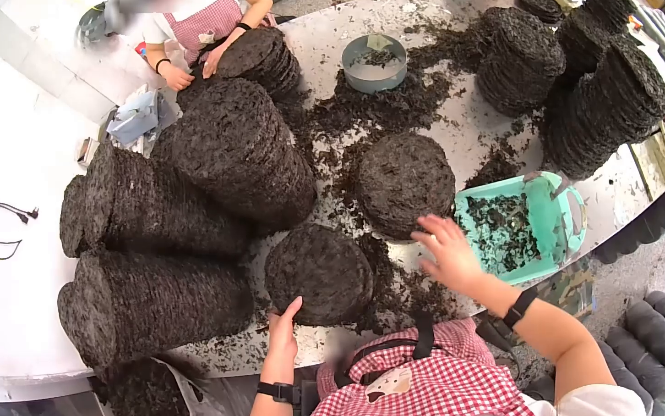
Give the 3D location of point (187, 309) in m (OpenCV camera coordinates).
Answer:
(-0.280, 0.193, 0.463)

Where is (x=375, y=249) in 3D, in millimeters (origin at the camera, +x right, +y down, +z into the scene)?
(106, 102, 680)

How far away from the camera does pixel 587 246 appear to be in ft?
1.82

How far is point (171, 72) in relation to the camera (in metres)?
0.81

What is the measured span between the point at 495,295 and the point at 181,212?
23.54 inches

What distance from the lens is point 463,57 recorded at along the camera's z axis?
2.401 ft

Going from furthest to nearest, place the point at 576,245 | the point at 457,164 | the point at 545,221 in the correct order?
the point at 457,164, the point at 545,221, the point at 576,245

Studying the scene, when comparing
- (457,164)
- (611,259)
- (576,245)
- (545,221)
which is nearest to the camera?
(576,245)

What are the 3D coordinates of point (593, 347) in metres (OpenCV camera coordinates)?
(0.358, 0.204, 0.226)

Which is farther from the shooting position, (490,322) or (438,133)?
(438,133)

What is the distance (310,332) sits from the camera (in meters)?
0.67

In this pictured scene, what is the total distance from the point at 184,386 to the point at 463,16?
1.52 metres

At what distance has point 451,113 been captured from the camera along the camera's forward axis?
0.72m

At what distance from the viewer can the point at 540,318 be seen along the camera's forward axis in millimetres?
307

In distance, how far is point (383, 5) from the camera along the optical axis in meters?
0.84

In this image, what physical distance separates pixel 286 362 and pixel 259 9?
1.07 meters

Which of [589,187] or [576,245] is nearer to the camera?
[576,245]

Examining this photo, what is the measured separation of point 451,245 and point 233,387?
0.85 m

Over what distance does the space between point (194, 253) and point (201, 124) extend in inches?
11.57

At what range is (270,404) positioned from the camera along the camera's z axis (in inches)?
14.42

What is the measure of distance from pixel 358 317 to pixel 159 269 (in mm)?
466

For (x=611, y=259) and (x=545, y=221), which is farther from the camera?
(x=611, y=259)

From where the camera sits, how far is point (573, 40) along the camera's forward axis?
50.0 centimetres
